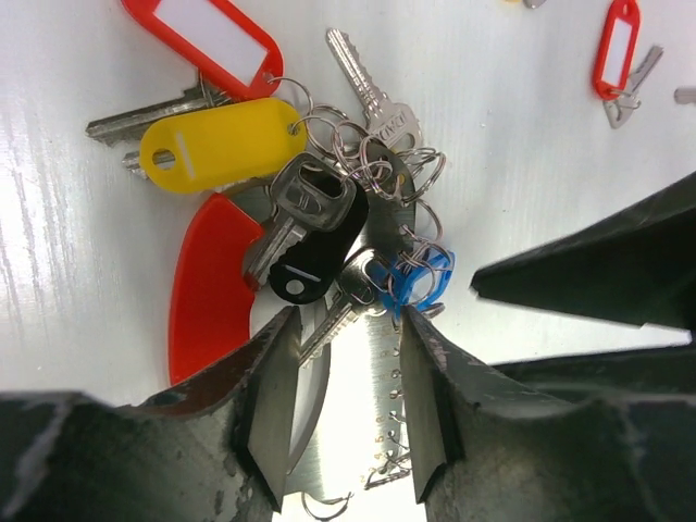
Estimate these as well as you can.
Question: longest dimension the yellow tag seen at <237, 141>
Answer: Around 4.8 cm.

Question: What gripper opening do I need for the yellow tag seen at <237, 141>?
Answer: Around 2.1 cm.

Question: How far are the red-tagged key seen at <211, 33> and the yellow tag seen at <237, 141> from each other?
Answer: Around 3.2 cm.

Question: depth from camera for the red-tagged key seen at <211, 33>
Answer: Around 12.0 cm.

